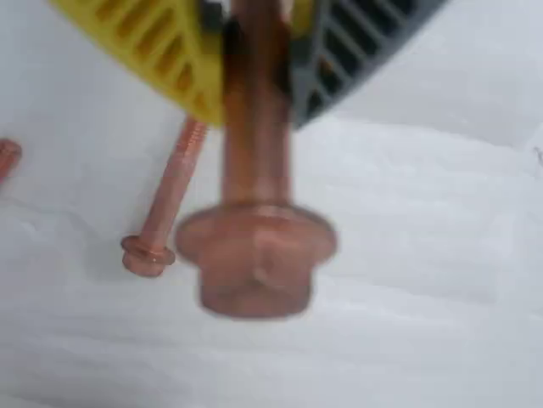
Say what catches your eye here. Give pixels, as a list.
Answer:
- copper-coloured bolt [255,256]

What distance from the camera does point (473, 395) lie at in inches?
9.59

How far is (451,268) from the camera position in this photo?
0.272m

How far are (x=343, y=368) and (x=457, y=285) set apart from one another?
98 mm

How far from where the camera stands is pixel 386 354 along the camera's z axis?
0.256 metres

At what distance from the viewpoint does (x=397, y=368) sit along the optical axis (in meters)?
0.252

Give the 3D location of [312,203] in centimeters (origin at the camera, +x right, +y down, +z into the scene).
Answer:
(3.8, 0.3, 29.5)

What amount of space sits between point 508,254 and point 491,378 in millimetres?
84

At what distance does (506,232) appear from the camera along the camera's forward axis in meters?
0.277

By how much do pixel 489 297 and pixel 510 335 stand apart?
26 mm

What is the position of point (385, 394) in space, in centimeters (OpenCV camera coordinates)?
(7.9, 12.5, 24.7)

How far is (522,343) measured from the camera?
0.252 m

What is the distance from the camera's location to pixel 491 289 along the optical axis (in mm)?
265

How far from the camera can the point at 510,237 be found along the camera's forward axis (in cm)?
27.6
